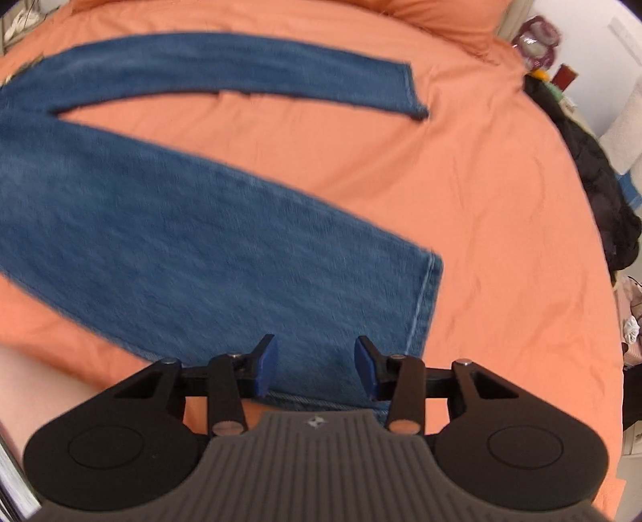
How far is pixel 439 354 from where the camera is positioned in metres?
0.25

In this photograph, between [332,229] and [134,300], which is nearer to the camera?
[134,300]

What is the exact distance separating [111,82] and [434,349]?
56.6 cm

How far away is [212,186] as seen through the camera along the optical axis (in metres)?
0.26

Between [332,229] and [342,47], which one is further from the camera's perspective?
[342,47]

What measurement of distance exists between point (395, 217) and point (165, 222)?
0.22 m

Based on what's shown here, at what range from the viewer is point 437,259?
27.6 cm

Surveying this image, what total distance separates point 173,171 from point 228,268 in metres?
0.12

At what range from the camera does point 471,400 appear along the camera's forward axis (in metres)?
0.06

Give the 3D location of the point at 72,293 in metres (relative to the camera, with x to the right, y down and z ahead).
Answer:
(-0.225, 0.019, 0.199)

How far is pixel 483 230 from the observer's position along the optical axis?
0.32 metres

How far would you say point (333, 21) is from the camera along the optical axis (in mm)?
489

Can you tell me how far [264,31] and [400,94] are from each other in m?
0.29

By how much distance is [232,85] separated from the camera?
0.33 metres

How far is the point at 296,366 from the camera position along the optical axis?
22.0cm

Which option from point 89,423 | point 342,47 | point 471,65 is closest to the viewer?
point 89,423

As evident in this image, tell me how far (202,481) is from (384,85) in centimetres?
49.5

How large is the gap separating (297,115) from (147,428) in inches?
14.31

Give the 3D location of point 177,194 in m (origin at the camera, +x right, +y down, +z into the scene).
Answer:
(-0.135, -0.073, 0.251)

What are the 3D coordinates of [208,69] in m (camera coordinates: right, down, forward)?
(-0.167, -0.298, 0.343)

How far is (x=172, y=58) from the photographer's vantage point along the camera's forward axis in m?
0.34

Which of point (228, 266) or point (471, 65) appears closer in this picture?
point (228, 266)

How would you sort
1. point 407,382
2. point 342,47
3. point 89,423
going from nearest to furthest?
point 89,423
point 407,382
point 342,47
